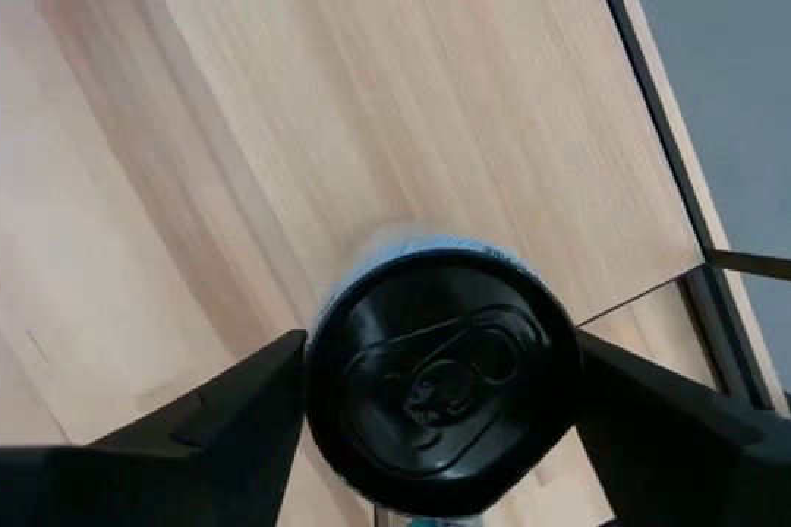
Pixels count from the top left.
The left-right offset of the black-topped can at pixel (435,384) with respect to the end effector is 0.003 meters to the left.
